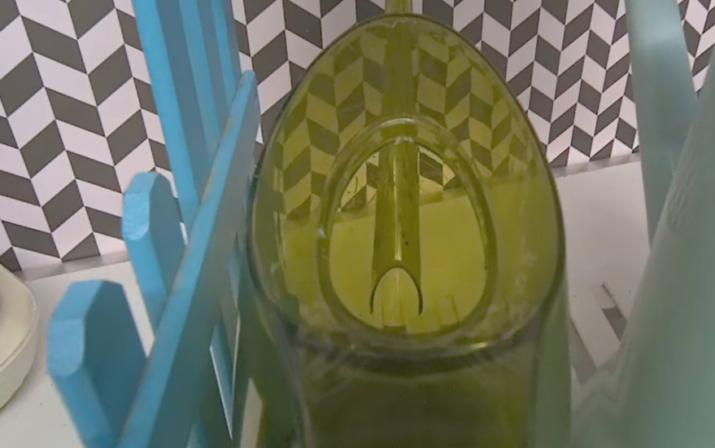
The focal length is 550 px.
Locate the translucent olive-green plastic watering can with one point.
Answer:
(403, 350)

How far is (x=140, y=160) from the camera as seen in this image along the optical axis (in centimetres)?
37.7

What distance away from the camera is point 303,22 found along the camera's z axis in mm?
354

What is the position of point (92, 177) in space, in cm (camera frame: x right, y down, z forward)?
(-17.8, -3.0, 37.3)

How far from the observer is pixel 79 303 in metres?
0.089

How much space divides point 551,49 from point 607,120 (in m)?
0.093

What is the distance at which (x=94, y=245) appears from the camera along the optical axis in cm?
39.6

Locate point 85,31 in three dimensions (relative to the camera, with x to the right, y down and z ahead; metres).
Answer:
(-0.163, -0.109, 0.327)

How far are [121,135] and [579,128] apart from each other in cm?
35.9

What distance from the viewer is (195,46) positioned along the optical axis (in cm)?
14.5

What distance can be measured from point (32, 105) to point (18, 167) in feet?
0.137

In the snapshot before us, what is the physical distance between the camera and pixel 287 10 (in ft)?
1.142

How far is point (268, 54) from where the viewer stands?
35.8cm

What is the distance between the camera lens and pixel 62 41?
327 mm

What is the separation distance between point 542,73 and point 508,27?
0.164 feet
